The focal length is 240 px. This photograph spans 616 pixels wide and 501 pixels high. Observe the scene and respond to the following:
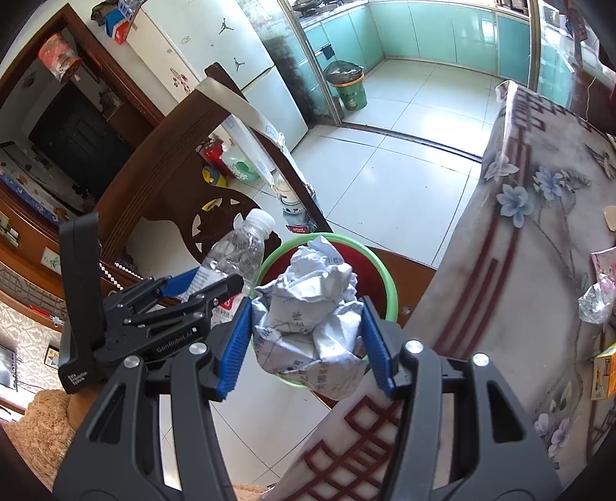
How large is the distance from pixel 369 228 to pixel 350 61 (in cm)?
166.4

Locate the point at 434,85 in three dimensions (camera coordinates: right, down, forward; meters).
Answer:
(1.085, -1.321, 1.466)

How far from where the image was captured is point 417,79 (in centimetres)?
157.8

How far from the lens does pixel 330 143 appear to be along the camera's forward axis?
1.531m

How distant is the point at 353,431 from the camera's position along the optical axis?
0.589 feet

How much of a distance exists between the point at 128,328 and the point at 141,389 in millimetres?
93

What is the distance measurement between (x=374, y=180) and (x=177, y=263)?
1.458m

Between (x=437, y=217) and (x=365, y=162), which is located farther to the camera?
(x=365, y=162)

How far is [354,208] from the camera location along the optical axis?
121.3 cm

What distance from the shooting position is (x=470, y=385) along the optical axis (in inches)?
2.06

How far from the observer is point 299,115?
5.084ft

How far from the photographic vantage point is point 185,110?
1.029 feet

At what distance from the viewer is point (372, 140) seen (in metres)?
1.402

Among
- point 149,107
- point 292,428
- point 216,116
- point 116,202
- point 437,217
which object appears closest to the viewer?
point 116,202

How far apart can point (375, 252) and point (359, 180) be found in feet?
2.549

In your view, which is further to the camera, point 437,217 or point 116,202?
point 437,217

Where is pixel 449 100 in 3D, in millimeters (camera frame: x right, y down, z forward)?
(1095, -1084, 1327)
